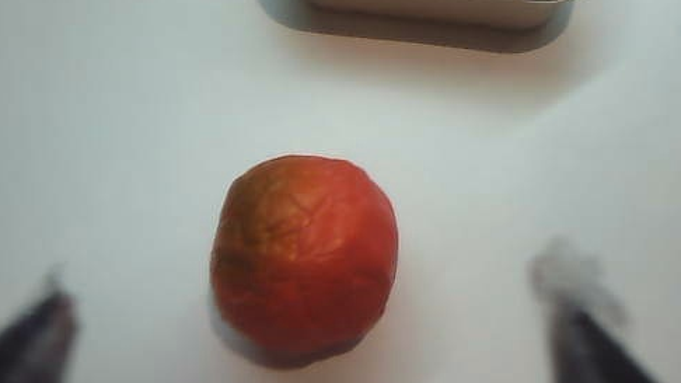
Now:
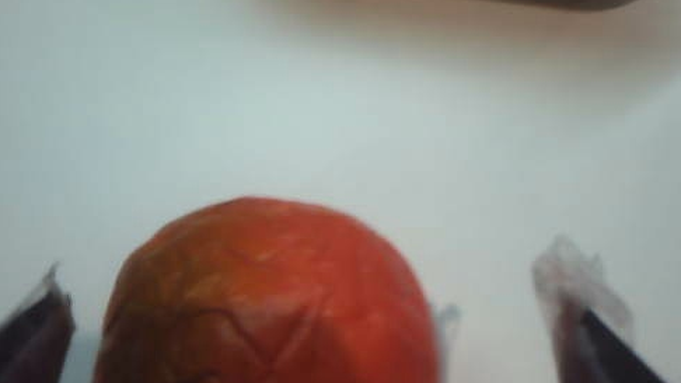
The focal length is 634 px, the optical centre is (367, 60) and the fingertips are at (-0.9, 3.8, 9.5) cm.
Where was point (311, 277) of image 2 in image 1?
[331, 182]
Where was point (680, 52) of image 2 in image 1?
[569, 82]
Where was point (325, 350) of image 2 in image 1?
[337, 212]
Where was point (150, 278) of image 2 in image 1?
[249, 185]
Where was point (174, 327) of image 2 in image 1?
[263, 202]
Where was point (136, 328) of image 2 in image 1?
[244, 206]
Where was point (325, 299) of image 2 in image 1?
[338, 191]
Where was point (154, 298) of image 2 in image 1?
[252, 192]
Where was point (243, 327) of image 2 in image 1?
[298, 201]
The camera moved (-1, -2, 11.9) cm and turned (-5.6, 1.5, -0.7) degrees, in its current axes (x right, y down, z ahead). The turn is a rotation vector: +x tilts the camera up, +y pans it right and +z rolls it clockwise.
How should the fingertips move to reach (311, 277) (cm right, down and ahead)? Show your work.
In image 1: (331, 182)
Lens distortion: small
Without the rotation = (331, 182) rotated by (5.6, -1.5, 0.7) degrees = (314, 118)
Disparity in y = 118 - 277 = -159 px
Pixels from centre = 118 - 60 = 58 px
Depth = (focal length * move down - pixels from centre * move ahead) / disparity = (634 * (-2) - 58 * 11.9) / (-159) = (-1268 - 690.2) / (-159) = -1958.2 / (-159) = 12.3 cm
Right of the camera = (x - centre x) * depth / focal length = (311 - 367) * 12.3 / 634 = -1.1 cm
Down from the camera = (y - centre y) * depth / focal length = (277 - 60) * 12.3 / 634 = 4.2 cm
From the fingertips = (right, down, depth) - fingertips = (-1.1, 4.2, 12.3) - (-0.9, 3.8, 9.5) = (-0.2, 0.4, 2.8) cm
Between the fingers? no
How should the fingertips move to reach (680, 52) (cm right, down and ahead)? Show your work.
In image 1: (569, 82)
Lens distortion: small
Without the rotation = (569, 82) rotated by (5.6, -1.5, 0.7) degrees = (551, 22)
Disparity in x = 551 - 680 = -129 px
Pixels from centre = 551 - 367 = 184 px
Depth = (focal length * move right - pixels from centre * move ahead) / disparity = (634 * (-1) - 184 * 11.9) / (-129) = (-634 - 2189.6) / (-129) = -2823.6 / (-129) = 21.9 cm
Right of the camera = (x - centre x) * depth / focal length = (680 - 367) * 21.9 / 634 = 10.8 cm
Down from the camera = (y - centre y) * depth / focal length = (52 - 60) * 21.9 / 634 = -0.3 cm
From the fingertips = (right, down, depth) - fingertips = (10.8, -0.3, 21.9) - (-0.9, 3.8, 9.5) = (11.7, -4.1, 12.4) cm
Between the fingers? no
